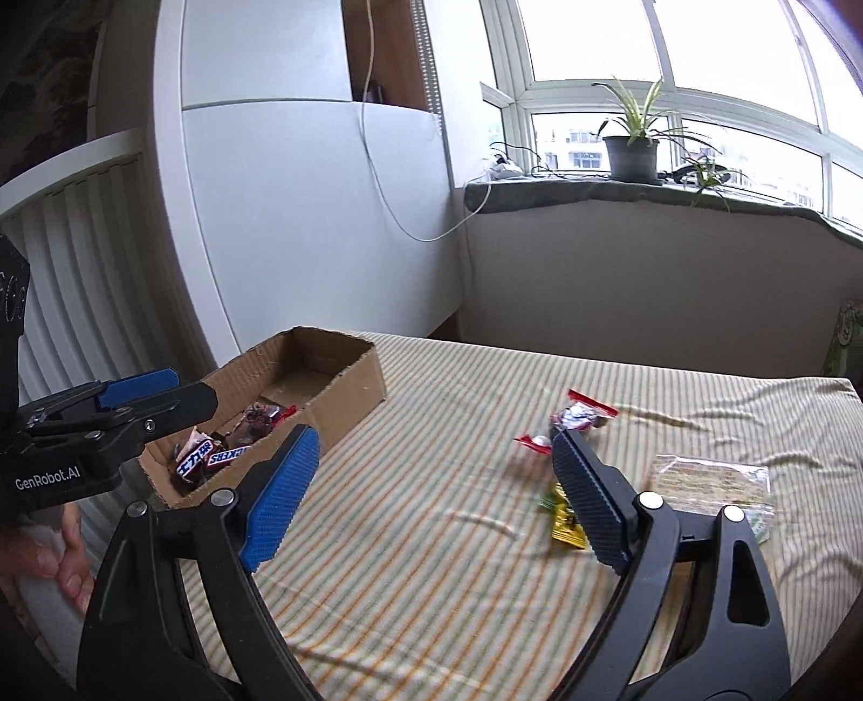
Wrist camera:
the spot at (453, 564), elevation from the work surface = 0in.
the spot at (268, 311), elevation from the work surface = 4in.
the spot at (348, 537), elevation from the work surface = 0in.
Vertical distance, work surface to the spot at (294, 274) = 5in.
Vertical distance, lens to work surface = 8in.
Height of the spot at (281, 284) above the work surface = 4in.
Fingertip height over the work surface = 5in.
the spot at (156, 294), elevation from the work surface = 6in.
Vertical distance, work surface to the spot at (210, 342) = 4in.
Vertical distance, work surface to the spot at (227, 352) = 3in.
